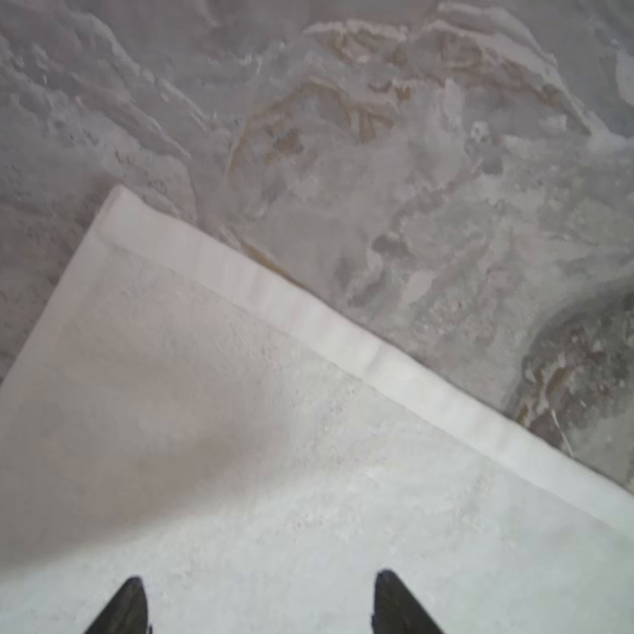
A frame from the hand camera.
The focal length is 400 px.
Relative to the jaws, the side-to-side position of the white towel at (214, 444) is 1.4cm to the left.
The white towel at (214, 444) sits 13.3cm from the camera.
